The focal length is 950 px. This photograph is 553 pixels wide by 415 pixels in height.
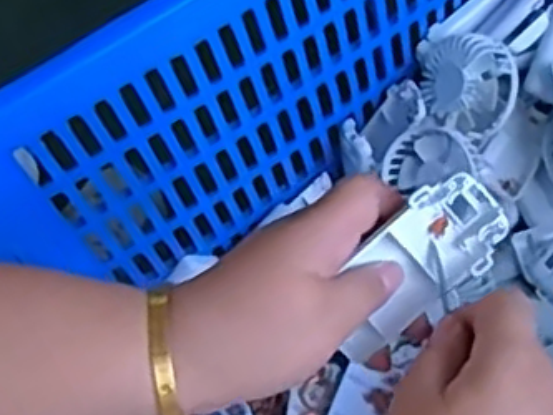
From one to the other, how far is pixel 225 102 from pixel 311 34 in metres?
0.080

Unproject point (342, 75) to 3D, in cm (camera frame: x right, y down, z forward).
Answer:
(5.5, -10.9, 78.4)

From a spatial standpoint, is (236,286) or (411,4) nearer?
(236,286)

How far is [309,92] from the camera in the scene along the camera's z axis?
2.440 feet

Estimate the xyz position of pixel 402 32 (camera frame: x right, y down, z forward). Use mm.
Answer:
(102, -142, 759)

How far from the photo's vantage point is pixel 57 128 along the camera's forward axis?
62.8 centimetres

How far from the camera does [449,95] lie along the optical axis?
29.65 inches

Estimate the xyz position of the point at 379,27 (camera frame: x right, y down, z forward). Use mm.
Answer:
(80, -141, 736)

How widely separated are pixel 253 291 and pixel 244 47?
12.58 inches

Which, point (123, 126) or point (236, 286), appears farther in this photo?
point (123, 126)

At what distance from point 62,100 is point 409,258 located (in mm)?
282

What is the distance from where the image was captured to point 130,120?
2.186ft

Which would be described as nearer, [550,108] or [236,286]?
[236,286]

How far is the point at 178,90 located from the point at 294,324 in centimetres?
32.6

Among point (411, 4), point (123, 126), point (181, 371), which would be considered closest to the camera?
point (181, 371)

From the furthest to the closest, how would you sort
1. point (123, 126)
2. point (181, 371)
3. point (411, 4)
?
point (411, 4)
point (123, 126)
point (181, 371)

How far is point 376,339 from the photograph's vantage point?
0.427 meters

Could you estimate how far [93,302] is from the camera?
395mm

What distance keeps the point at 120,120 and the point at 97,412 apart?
1.014 feet

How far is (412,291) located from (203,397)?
4.15 inches

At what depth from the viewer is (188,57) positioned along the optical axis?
64.4 centimetres

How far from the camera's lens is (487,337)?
0.379 meters

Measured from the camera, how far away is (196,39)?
0.635 m
